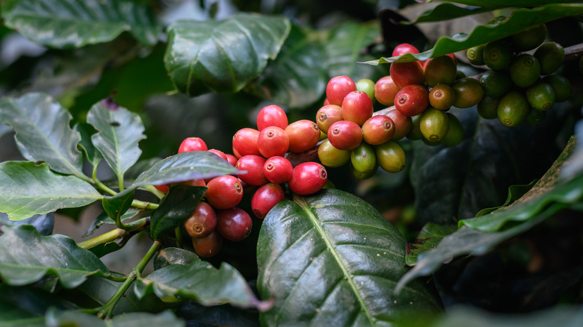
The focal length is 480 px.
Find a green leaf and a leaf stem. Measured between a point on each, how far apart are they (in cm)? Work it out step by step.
Green leaf: at (200, 285), depth ≈ 15.6 cm
Leaf stem: at (128, 281), depth ≈ 18.0 cm
Offset across the image ≈ 3.2 cm
Depth offset = 18.0 - 15.6 = 2.4 cm
Distance = √(offset across the image² + depth offset²) = √(3.2² + 2.4²) = 4.0 cm
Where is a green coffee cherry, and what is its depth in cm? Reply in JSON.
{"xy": [513, 109], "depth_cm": 18.8}
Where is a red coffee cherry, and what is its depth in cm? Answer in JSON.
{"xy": [308, 178], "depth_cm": 19.3}
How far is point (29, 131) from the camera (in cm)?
22.1
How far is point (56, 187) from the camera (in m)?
0.20
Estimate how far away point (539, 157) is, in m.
0.25
